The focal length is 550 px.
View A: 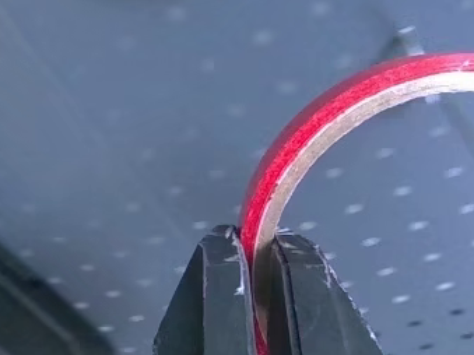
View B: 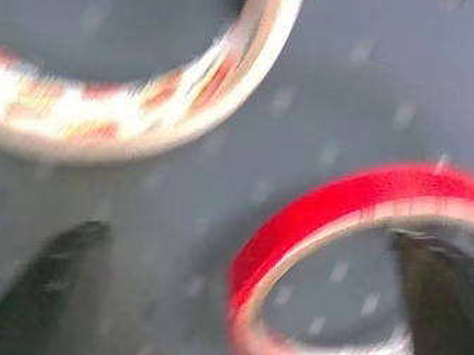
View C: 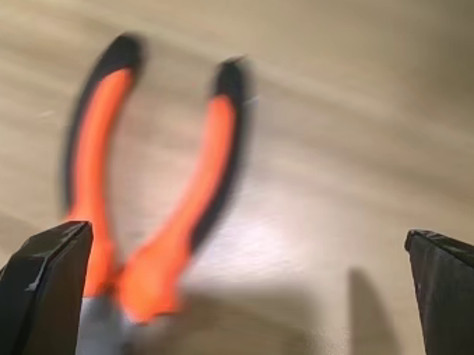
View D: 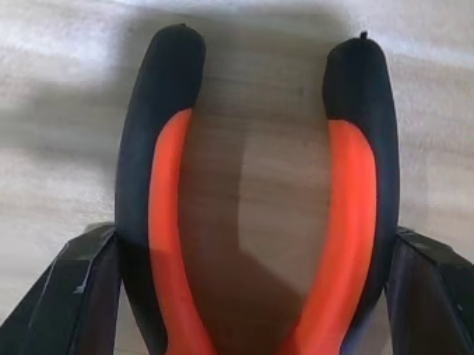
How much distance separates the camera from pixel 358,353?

Depth: 12.8 centimeters.

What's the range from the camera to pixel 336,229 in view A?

The depth is 28.9 centimeters.

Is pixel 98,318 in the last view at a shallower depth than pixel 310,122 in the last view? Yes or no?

yes

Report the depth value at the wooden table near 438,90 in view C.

Around 19.4 centimeters.

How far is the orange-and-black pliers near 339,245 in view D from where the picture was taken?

Maybe 11.2 centimeters.

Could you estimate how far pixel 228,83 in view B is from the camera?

Roughly 14.9 centimeters from the viewpoint.

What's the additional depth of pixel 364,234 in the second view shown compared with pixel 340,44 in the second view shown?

Pixel 364,234 in the second view shown is farther by 4.6 centimeters.

